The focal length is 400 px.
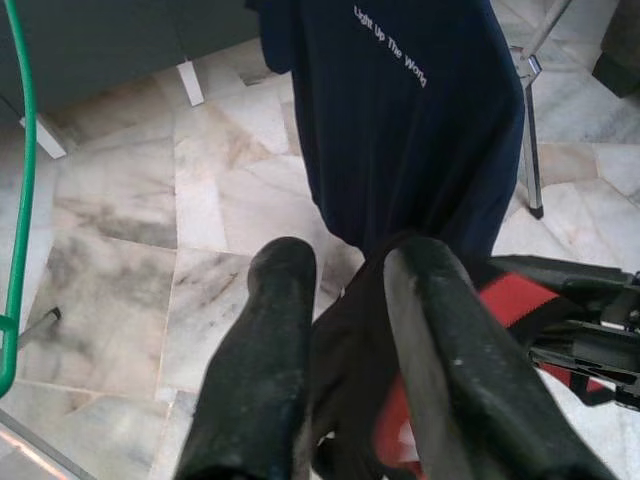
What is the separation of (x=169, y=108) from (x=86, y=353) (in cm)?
70.7

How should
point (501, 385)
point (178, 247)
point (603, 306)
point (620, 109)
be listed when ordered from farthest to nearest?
point (620, 109), point (178, 247), point (603, 306), point (501, 385)

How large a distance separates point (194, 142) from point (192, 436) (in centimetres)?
115.0

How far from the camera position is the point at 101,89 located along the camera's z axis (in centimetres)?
91.2

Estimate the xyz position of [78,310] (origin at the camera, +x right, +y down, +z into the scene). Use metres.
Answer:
(-0.545, 0.151, 0.909)

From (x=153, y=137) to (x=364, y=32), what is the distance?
896mm

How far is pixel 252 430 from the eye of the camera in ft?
0.21

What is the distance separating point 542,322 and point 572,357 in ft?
0.08

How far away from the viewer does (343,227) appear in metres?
0.78

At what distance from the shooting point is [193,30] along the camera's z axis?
0.91 metres

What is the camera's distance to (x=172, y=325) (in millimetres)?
894

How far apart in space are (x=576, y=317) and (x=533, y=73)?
813 millimetres

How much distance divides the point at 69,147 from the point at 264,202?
0.58 m

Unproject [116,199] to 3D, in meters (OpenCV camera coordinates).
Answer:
(-0.524, -0.114, 1.039)

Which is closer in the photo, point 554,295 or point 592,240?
point 554,295

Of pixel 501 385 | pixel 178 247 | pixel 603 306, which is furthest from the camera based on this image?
pixel 178 247

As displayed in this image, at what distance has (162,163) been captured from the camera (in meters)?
1.09

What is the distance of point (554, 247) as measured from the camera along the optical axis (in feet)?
3.19

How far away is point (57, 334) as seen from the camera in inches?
34.83

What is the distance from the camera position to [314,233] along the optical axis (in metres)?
1.00

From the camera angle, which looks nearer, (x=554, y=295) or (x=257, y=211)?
(x=554, y=295)

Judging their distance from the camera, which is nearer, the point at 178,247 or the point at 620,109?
the point at 178,247

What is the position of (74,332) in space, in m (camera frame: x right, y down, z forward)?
(-0.541, 0.195, 0.887)
